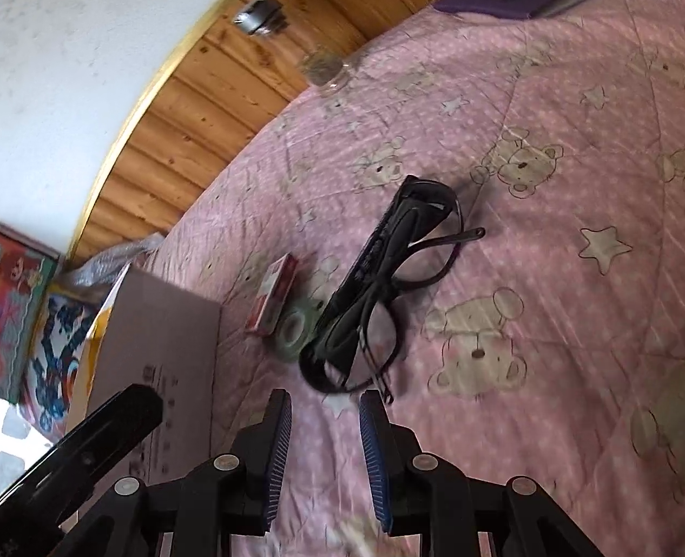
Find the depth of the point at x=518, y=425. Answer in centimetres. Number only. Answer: 12.6
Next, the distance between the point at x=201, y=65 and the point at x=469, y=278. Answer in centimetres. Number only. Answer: 55.3
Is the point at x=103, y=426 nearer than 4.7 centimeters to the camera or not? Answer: no
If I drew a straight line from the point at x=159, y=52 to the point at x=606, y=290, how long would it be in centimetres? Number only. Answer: 65.8
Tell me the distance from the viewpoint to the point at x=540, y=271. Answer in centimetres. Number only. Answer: 15.1
